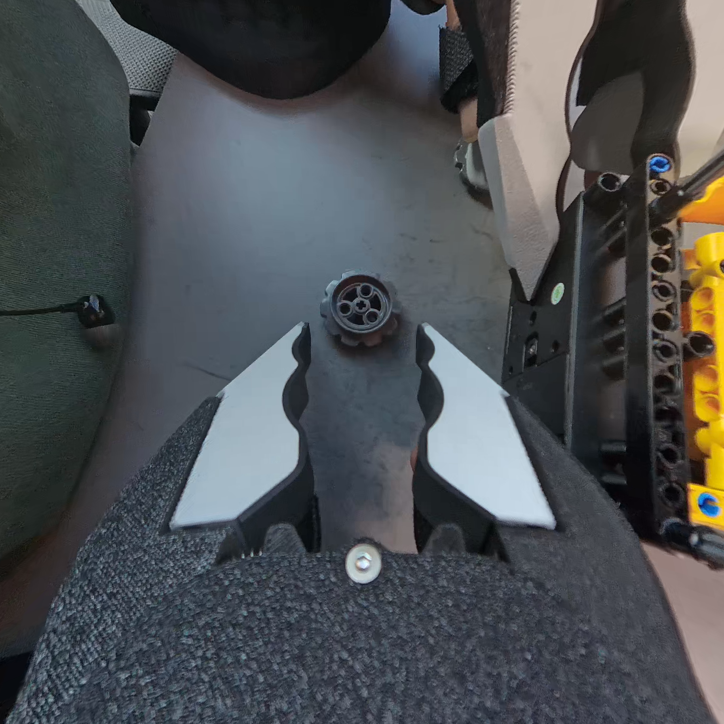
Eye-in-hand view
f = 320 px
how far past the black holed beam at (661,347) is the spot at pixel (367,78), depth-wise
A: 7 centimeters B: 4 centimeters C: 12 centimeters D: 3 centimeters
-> C
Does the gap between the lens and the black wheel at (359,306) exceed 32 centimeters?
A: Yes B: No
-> B
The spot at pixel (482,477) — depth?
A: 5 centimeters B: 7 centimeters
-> B
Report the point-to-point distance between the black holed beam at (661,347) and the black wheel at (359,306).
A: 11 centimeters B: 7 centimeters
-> A
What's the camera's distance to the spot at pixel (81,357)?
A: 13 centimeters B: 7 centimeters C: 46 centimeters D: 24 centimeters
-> A
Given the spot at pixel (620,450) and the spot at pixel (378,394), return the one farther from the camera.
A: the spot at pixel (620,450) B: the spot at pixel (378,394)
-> B
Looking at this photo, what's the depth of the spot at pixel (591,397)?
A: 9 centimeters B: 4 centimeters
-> A
